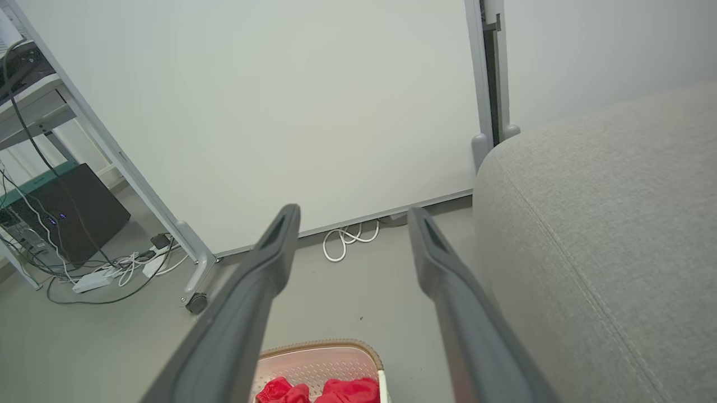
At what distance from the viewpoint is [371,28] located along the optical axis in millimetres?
582

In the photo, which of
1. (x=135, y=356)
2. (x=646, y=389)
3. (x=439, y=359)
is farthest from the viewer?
(x=135, y=356)

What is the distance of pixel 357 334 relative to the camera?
2.038 feet

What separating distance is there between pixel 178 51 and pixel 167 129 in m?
0.209

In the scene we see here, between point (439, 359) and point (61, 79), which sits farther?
point (61, 79)

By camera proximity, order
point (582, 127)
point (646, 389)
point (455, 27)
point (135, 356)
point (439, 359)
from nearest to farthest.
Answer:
1. point (646, 389)
2. point (582, 127)
3. point (439, 359)
4. point (455, 27)
5. point (135, 356)

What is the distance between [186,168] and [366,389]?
734mm

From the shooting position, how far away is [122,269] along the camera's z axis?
4.129 feet

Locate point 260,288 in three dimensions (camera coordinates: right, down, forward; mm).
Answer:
(-26, 24, 73)

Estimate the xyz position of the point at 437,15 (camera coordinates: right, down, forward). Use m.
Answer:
(0.173, -0.389, 0.566)

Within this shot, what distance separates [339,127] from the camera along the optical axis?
704 mm

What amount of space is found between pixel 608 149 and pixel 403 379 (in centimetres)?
49.6

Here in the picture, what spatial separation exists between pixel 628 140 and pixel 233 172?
827mm

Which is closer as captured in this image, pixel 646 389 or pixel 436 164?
pixel 646 389

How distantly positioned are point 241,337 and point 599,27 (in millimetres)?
840

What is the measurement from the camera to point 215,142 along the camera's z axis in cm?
73.7

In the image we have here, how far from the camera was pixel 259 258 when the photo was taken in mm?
79

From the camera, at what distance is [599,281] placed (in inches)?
8.39

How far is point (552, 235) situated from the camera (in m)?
0.271

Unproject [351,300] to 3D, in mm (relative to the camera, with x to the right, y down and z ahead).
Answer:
(-11, 261, 708)

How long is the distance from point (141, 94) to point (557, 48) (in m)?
0.997

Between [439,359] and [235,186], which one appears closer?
[439,359]

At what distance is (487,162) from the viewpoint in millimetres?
453
